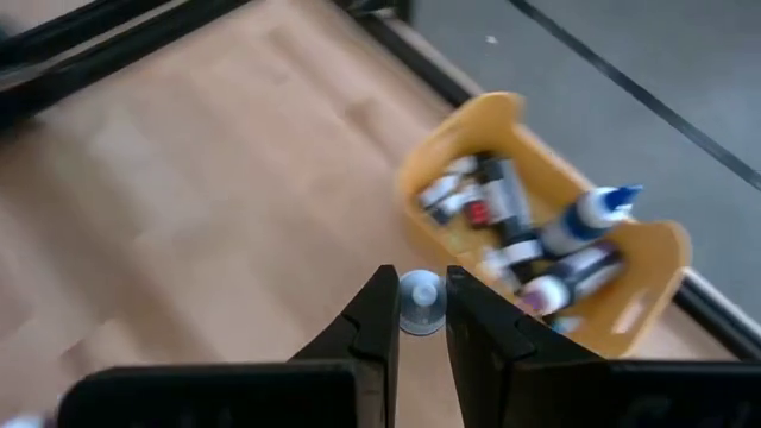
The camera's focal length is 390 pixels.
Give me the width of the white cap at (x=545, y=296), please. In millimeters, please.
29 mm
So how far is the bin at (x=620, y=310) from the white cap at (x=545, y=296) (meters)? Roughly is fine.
0.06 m
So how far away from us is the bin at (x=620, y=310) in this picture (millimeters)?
287 mm
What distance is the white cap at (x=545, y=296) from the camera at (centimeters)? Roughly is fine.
29 cm
